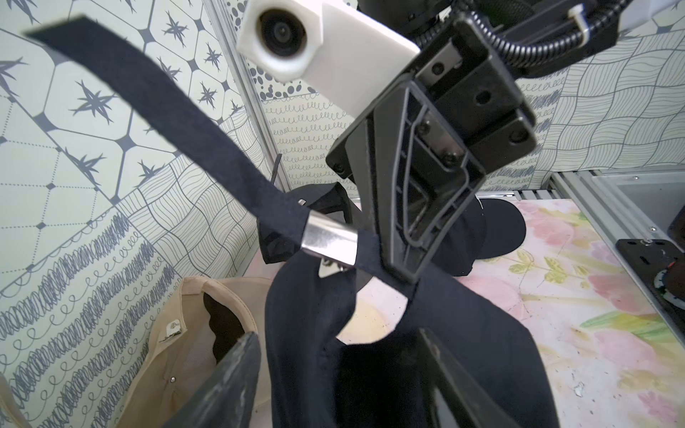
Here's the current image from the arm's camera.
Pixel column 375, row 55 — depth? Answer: 12.2 cm
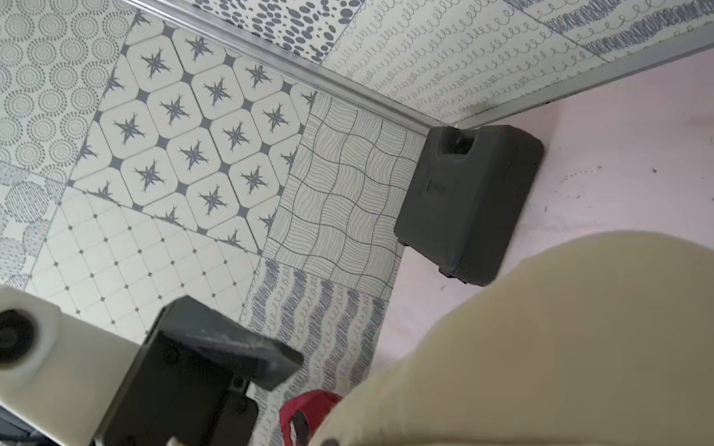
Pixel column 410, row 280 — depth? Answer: 78.4 cm
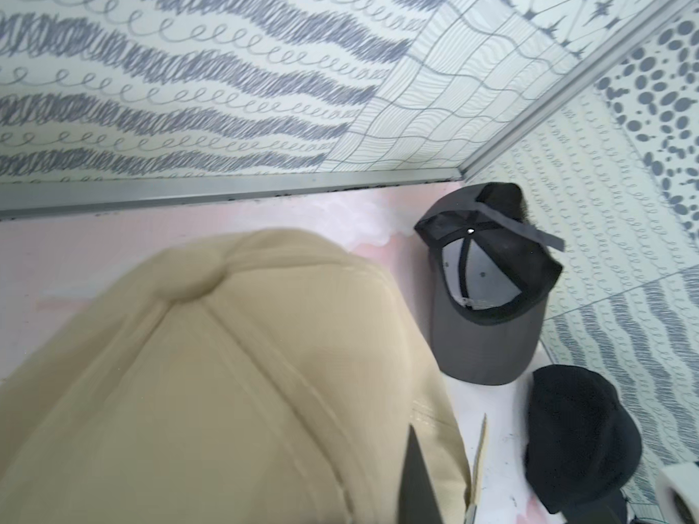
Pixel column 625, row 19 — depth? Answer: 45.6 cm
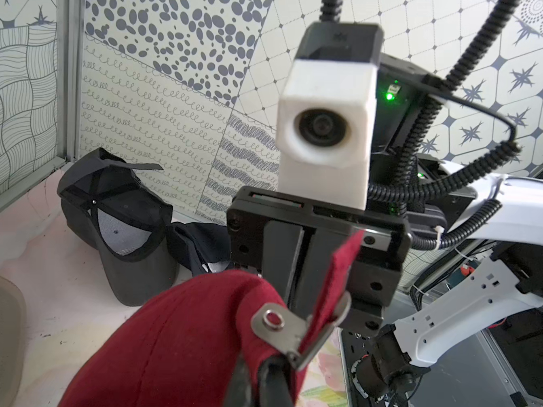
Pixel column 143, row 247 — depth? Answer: 51.9 cm
